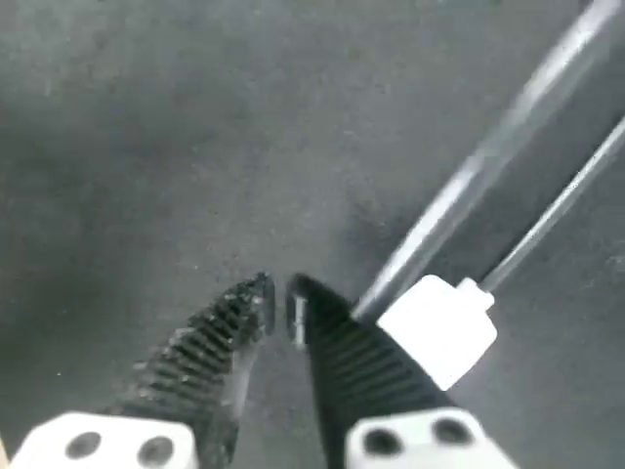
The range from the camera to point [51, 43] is 13.9 centimeters.
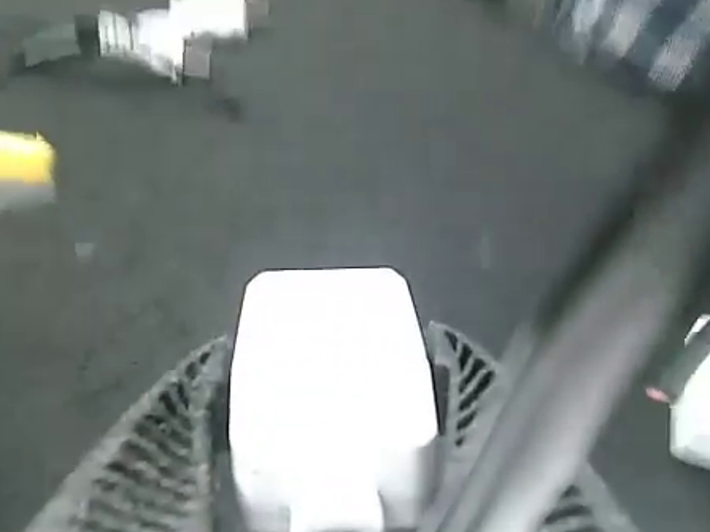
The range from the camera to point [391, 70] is 42.2 centimeters.
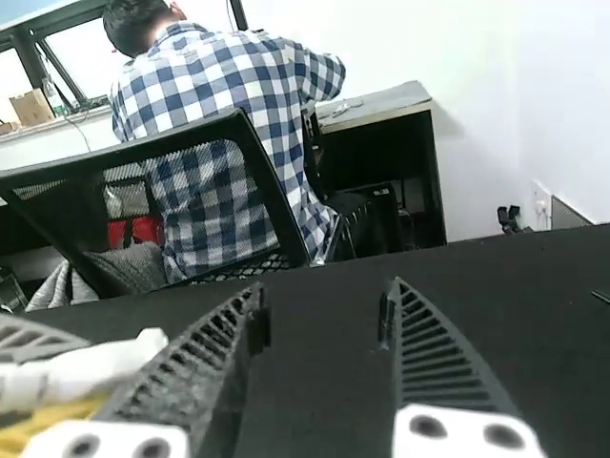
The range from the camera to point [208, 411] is 8.5 centimeters.
